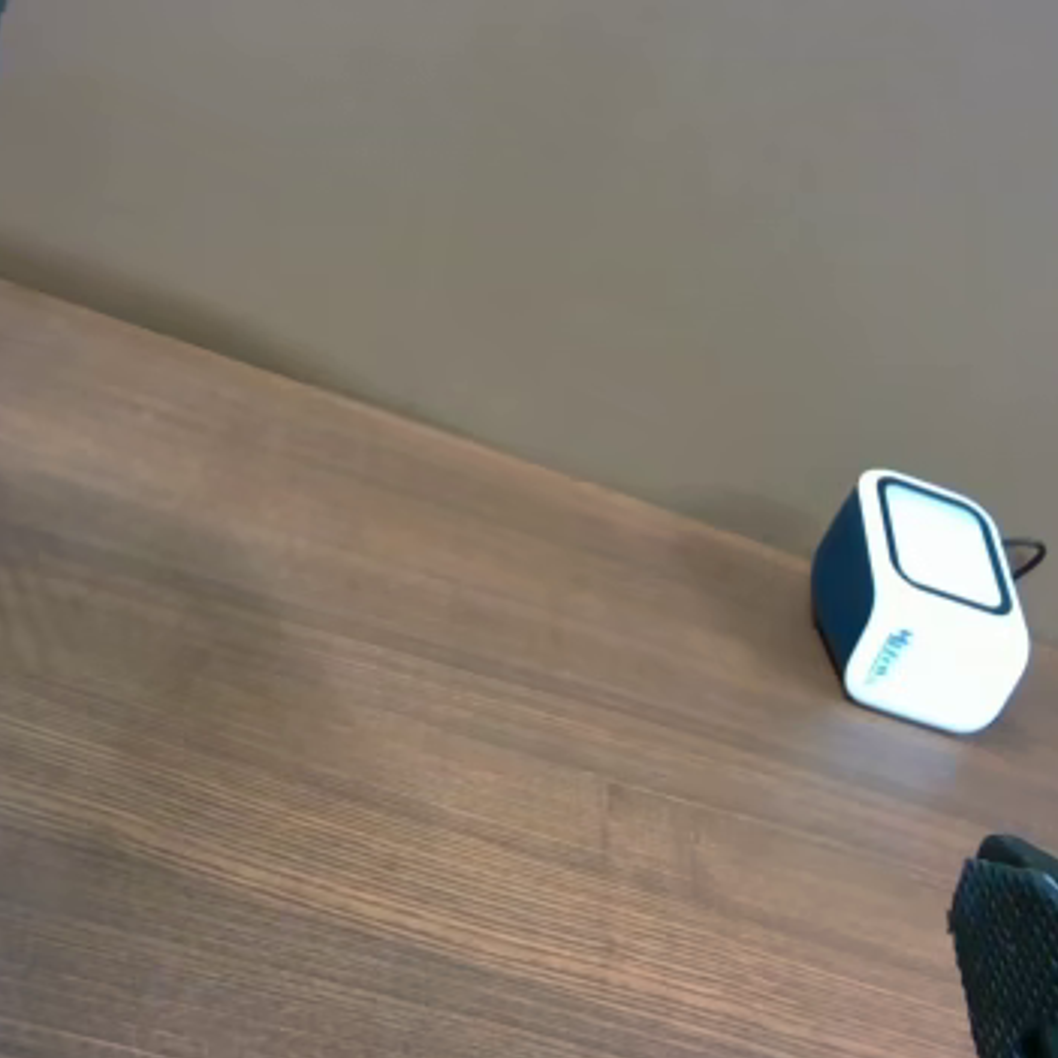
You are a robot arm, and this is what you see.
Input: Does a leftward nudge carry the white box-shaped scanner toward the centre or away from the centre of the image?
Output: toward the centre
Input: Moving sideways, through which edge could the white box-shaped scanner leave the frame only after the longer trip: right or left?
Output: left
